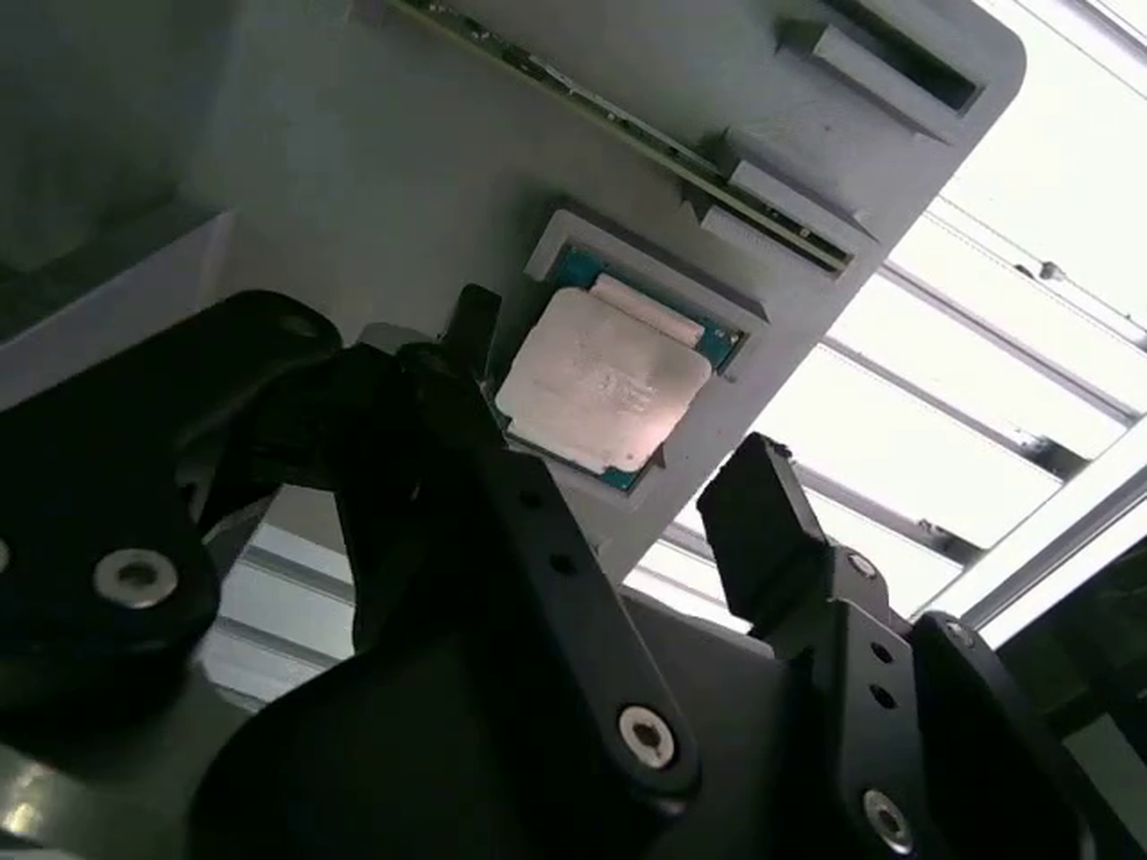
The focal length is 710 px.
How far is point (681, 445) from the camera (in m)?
0.20
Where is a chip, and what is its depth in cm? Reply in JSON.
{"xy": [603, 382], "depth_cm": 17.3}
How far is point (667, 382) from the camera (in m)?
0.17
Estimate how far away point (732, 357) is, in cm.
17.1
